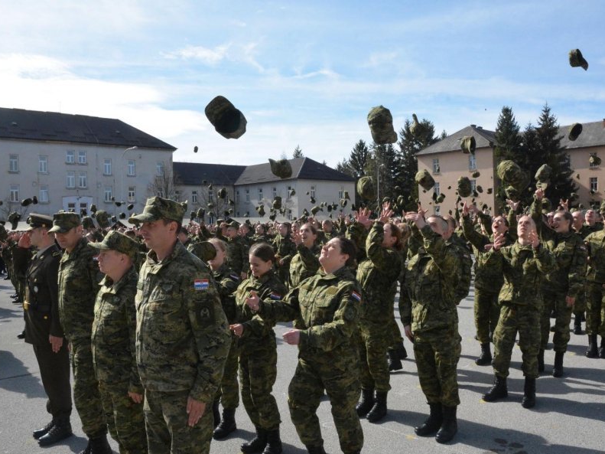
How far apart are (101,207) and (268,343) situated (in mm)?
53202

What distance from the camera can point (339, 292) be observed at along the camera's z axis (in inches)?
157

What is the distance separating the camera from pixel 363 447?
4723mm

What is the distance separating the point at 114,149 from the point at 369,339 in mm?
53816

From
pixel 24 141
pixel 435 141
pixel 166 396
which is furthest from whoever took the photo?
pixel 435 141

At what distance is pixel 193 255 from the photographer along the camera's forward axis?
137 inches

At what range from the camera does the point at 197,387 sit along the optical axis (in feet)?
10.6

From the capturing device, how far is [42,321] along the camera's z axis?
5.04 m

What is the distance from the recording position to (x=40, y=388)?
6.60 meters

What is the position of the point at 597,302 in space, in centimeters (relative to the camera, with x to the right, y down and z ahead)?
(462, 118, 786)

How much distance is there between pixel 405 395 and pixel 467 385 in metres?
0.93

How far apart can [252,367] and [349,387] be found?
1.06 meters

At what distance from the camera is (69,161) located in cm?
5154

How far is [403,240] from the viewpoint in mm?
7494

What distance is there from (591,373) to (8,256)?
14645 mm

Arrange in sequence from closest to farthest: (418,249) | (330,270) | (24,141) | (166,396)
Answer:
(166,396)
(330,270)
(418,249)
(24,141)

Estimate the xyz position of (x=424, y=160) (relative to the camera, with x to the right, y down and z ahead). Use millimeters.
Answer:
(14322, -7831, 59308)

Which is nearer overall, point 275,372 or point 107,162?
point 275,372

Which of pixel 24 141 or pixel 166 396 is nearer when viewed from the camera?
pixel 166 396

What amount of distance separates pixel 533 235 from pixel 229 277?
3378 millimetres

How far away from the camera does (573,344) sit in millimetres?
8320

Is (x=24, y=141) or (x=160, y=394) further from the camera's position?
(x=24, y=141)

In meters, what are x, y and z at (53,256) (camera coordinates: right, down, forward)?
(-2.53, 0.29, 5.13)
